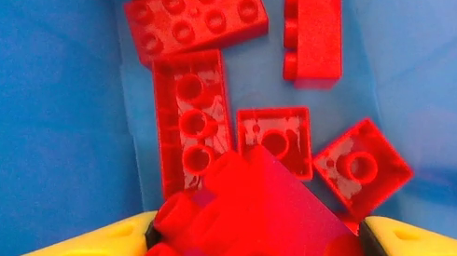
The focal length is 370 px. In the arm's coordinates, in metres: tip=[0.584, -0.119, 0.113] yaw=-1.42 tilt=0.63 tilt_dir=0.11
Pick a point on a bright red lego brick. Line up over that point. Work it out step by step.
Bright red lego brick: pixel (266, 219)
Where the gripper would land: (265, 234)
Error right in the image ≈ -0.001 m
Error up in the image ≈ 0.007 m
Image right, in the arm's axes = (cos(yaw), sin(yaw)) = (cos(-1.42), sin(-1.42)) = (0.150, -0.989)
Image up, in the arm's axes = (-sin(yaw), cos(yaw)) = (0.989, 0.150)
Move = error right × image right + error up × image up = -0.001 × (0.150, -0.989) + 0.007 × (0.989, 0.150) = (0.007, 0.002) m
New position = tip + move = (0.584, -0.119) + (0.007, 0.002) = (0.591, -0.117) m
Length of the move = √(0.007² + 0.002²) = 0.007 m
Lined up to begin with (within 0.02 m)? 0.007 < 0.02, so yes
